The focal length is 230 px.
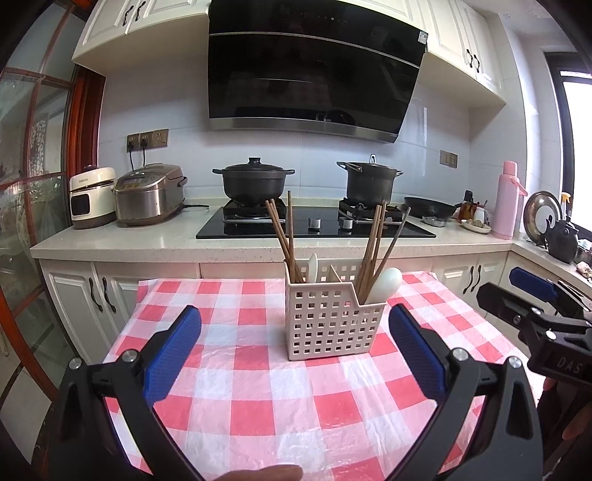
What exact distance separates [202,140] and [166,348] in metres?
1.106

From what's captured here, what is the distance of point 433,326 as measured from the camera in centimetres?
40.0

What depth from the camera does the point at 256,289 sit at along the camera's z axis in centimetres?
54.5

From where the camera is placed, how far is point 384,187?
2.614ft

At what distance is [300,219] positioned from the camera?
81.2cm

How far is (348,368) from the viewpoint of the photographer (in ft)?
1.034

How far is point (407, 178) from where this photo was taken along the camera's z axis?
1175mm

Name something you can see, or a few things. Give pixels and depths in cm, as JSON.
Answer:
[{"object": "large white spoon", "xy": [385, 285], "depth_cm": 30.6}, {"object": "black hob", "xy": [315, 226], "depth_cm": 67.1}, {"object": "cream perforated utensil holder", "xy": [333, 322], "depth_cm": 31.3}, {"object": "counter", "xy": [148, 237], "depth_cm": 58.8}, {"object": "rice cooker", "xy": [148, 200], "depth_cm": 66.7}, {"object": "red-and-white checked tablecloth", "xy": [259, 400], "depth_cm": 25.5}]

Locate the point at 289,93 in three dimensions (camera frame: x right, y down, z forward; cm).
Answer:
(-2.4, -61.9, 79.7)

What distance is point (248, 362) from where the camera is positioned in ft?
1.055

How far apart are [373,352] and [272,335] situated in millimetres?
182

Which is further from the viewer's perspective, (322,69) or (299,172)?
(299,172)

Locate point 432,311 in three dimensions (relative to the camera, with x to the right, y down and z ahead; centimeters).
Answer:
(32.5, 16.0, 45.2)

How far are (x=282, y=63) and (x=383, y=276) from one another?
2.822ft

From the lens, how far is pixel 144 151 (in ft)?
2.985

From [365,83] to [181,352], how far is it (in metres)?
1.063

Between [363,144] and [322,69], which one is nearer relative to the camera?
[322,69]

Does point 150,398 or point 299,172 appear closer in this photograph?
point 150,398
